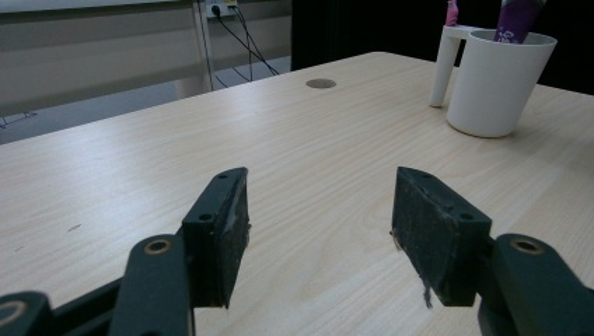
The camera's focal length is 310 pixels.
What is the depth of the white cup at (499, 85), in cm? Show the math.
Real span: about 9.4 cm
Opposite edges: (486, 137), (510, 43)
Apparent span = sqrt((510 - 486)^2 + (137 - 43)^2) = 97 px
Depth = focal length * real span / apparent span = 310 * 9.4 / 97 = 30.0 cm
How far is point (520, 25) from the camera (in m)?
0.28
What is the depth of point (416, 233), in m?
0.09
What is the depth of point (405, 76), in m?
0.51
